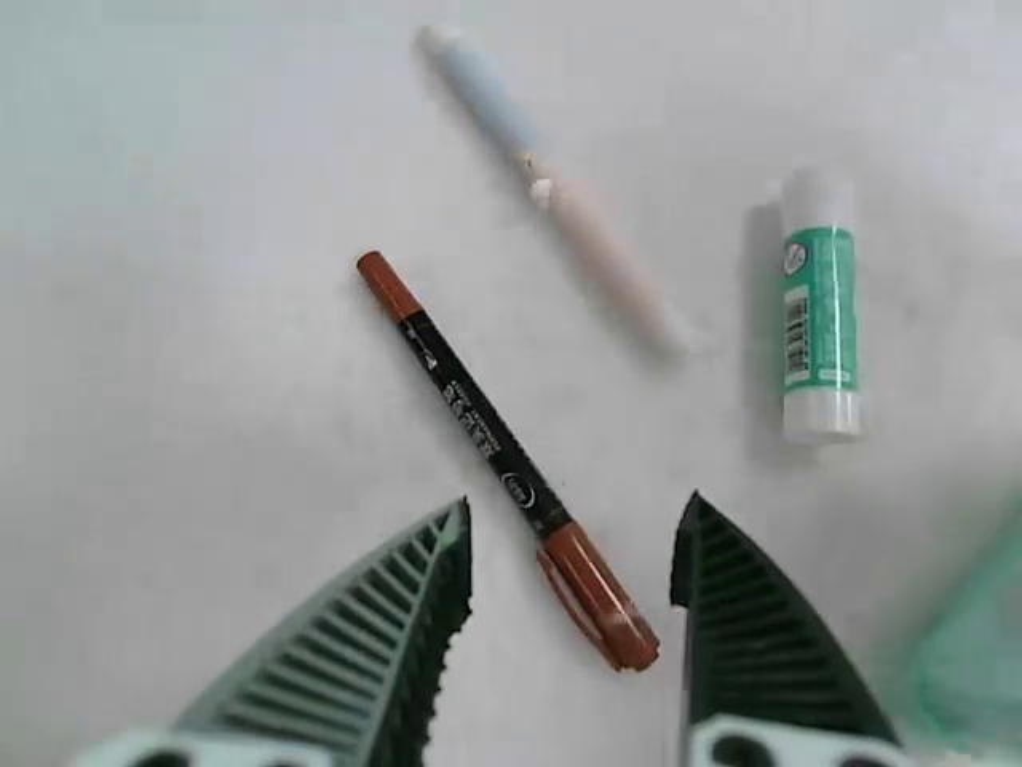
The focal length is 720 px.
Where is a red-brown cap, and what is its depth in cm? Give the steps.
Position in the image: (612, 622)
Opposite edges: (551, 536), (643, 669)
Span in pixels = √((643 − 551)² + (669 − 536)²) = 162 px
Physical span ≈ 4.3 cm
Distance = focal length × physical span ÷ span in pixels = 720 × 4.3 ÷ 162 = 19.1 cm
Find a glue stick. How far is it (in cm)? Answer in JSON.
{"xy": [821, 355], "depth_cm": 20.9}
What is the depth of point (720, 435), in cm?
21.2
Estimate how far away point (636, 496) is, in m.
0.209
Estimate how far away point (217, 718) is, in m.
0.084
